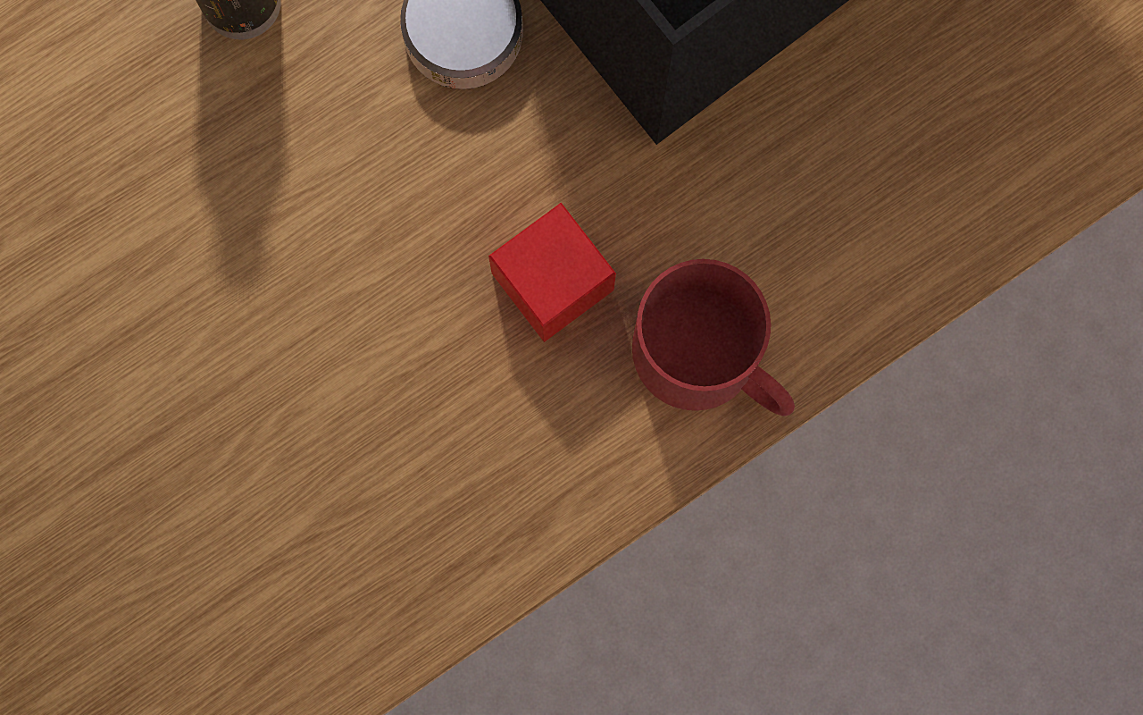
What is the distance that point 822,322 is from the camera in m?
1.363

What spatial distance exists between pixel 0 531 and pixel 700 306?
19.86 inches

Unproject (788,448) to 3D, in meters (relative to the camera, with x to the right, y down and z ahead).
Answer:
(0.255, 0.106, 2.294)

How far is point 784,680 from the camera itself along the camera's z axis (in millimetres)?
2250

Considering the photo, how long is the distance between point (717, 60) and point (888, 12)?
7.26 inches

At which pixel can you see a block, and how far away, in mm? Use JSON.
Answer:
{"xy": [552, 272], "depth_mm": 1306}

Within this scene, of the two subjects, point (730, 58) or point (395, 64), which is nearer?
point (730, 58)

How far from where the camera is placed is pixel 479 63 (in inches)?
53.40

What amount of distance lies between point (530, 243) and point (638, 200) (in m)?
0.106

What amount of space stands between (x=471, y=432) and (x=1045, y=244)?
1.386ft

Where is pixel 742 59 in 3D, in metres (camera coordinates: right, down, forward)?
(0.116, -0.202, 1.331)

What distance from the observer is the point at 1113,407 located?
2.303 metres

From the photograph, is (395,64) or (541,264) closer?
(541,264)

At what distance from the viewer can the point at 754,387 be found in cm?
132.8

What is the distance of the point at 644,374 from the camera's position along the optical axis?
4.333 feet

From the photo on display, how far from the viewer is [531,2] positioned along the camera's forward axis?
140.0 cm

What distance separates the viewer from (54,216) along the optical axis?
4.506 ft
